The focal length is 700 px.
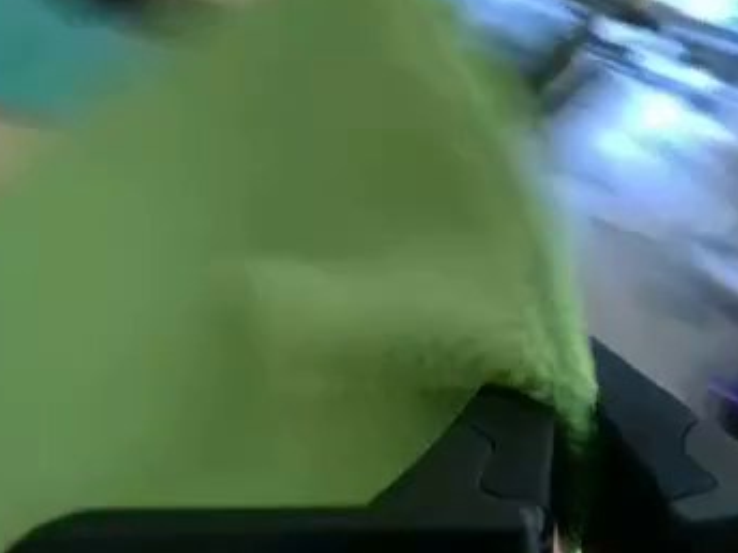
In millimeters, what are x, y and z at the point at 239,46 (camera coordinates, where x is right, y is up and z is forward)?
(-29, 54, 167)

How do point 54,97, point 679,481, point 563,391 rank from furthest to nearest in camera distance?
point 54,97
point 563,391
point 679,481

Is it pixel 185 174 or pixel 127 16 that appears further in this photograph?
pixel 127 16

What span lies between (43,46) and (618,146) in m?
3.004

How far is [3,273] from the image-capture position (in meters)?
0.174

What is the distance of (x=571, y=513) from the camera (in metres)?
0.086

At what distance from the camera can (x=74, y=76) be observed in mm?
608

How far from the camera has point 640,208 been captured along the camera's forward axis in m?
3.330

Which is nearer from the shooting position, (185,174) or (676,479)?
(676,479)

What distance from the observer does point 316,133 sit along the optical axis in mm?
160

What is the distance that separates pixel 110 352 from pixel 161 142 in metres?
0.049

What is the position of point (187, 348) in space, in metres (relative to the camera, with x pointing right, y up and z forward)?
(-0.038, -0.015, 0.160)

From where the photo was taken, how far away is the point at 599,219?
133.62 inches

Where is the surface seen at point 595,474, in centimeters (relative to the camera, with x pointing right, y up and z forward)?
(2.6, -2.3, 7.7)

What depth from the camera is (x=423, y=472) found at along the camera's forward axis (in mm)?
64

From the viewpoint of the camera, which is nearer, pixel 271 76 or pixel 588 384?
pixel 588 384

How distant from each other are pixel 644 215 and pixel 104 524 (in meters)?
3.602

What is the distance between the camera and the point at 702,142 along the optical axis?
10.143ft

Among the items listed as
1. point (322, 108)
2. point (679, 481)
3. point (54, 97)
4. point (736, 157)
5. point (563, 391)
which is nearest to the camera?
point (679, 481)

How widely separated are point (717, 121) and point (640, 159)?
40.1 cm

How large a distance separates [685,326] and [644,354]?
1.051 feet

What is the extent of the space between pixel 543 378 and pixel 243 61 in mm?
115

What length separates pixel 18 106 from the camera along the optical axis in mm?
564
